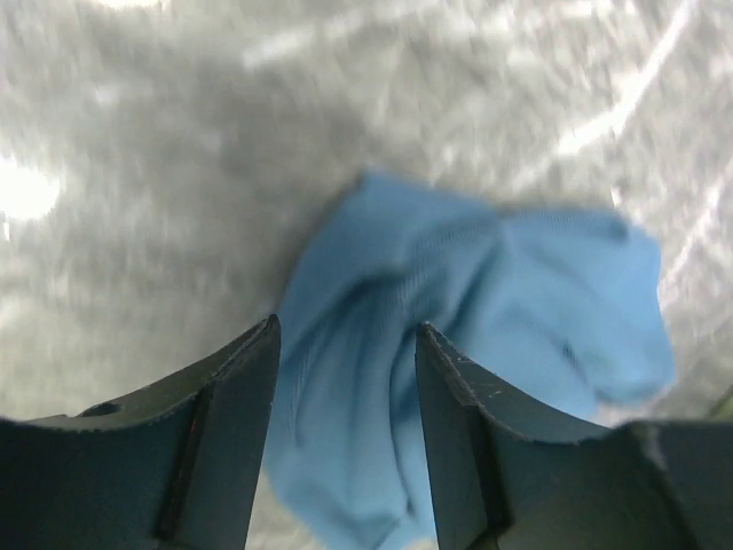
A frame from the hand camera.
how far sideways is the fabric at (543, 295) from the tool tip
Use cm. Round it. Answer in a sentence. The lateral move that lines the hand up with the fabric is 8 cm to the right.
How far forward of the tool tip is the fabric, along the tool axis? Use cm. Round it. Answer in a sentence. Moving straight along its axis, the tool tip reaches the level of the fabric after 3 cm.
